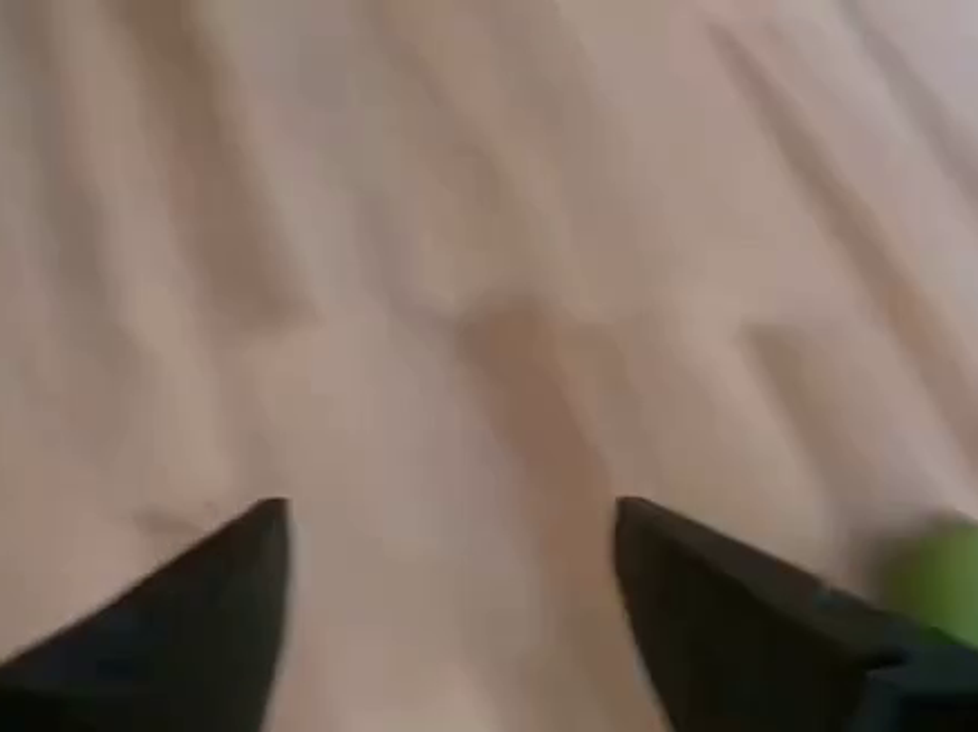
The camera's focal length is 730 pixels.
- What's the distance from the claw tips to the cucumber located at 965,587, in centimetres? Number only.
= 18.7
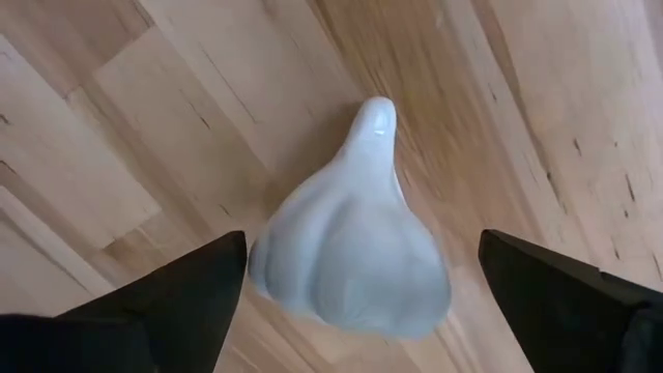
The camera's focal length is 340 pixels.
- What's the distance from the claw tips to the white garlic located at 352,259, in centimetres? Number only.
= 1.1
